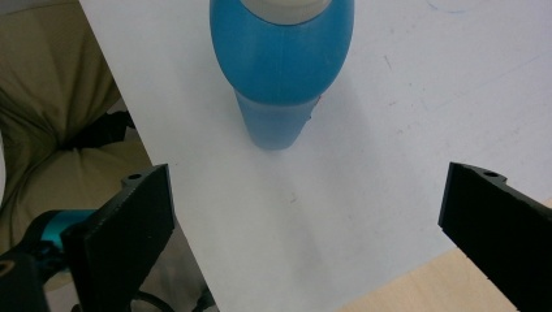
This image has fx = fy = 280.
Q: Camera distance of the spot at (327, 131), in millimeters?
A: 257 mm
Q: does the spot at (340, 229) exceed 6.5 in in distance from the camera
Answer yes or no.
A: yes
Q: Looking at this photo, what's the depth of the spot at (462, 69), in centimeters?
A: 26.6 cm
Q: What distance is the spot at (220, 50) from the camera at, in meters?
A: 0.097 m
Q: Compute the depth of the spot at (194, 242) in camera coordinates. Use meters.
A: 0.245 m
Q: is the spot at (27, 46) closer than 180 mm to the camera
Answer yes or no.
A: no
